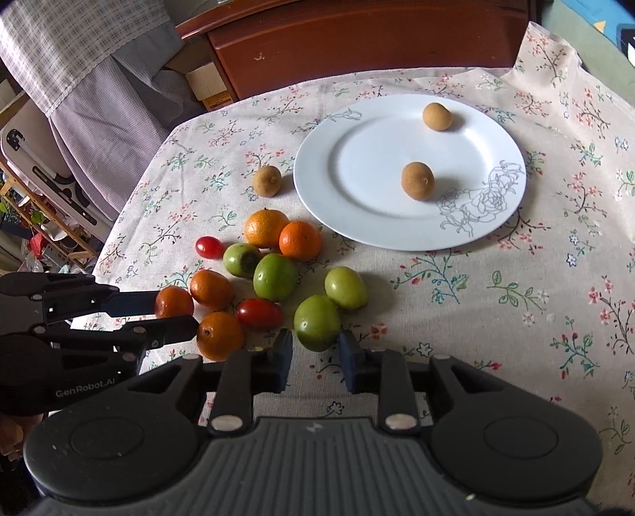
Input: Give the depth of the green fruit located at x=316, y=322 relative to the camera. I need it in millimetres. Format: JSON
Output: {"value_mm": 144}
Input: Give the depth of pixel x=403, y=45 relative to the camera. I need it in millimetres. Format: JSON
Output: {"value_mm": 286}
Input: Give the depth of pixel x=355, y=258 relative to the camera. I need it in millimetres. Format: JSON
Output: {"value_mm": 206}
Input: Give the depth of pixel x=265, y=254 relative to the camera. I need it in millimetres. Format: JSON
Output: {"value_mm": 222}
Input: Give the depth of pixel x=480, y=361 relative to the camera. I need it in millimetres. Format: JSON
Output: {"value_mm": 145}
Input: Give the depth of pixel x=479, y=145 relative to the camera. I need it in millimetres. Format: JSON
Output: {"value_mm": 223}
